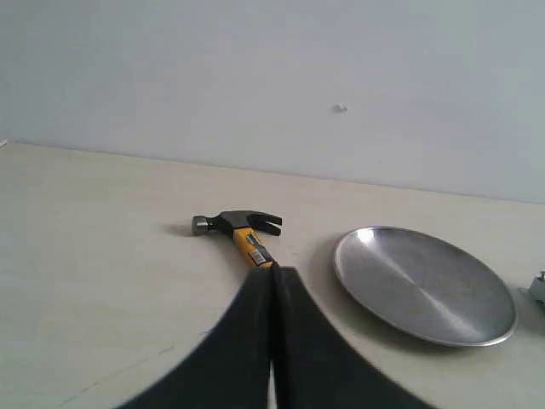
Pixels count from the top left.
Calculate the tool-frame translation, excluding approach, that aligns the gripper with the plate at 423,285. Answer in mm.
right by 174 millimetres; down by 205 millimetres
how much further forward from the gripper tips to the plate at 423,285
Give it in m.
roughly 0.312 metres
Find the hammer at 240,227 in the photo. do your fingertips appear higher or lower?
lower
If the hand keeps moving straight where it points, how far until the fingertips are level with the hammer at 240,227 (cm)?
roughly 34.7 centimetres
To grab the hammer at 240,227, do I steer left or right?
left
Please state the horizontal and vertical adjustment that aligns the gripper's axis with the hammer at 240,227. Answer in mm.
left by 38 millimetres; down by 148 millimetres
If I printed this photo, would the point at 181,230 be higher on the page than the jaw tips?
yes
